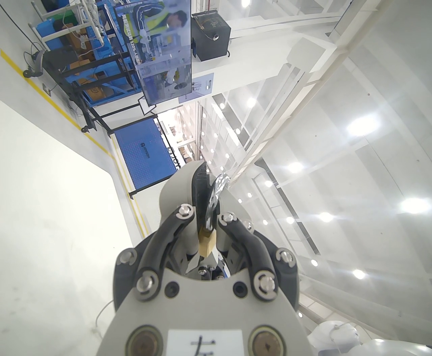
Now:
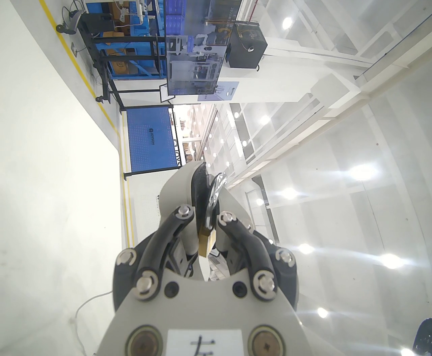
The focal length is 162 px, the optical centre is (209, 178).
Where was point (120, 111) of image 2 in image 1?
[109, 135]
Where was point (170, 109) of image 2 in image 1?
[155, 119]
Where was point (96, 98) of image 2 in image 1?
[82, 129]
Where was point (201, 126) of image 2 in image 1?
[191, 127]
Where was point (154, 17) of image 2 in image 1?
[114, 34]
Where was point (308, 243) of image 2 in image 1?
[327, 211]
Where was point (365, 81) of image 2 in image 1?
[339, 35]
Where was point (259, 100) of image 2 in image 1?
[238, 85]
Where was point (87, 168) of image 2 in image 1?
[79, 194]
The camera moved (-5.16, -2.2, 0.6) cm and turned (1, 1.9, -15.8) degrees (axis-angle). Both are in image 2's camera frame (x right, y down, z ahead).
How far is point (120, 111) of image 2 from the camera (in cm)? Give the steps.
In image 1: (109, 135)
Lens distortion: small
With the camera's turn undone = (109, 135) rotated by (-1, -1.9, 15.8) degrees = (118, 111)
Shift in x = 118 - 120 = -2 px, too small to triangulate
Depth: about 326.9 cm
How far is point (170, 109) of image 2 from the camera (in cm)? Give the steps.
In image 1: (155, 119)
Lens distortion: small
With the camera's turn undone = (155, 119) rotated by (-1, -1.9, 15.8) degrees = (167, 108)
Shift in x = 167 - 170 = -3 px, too small to triangulate
Depth: about 358.9 cm
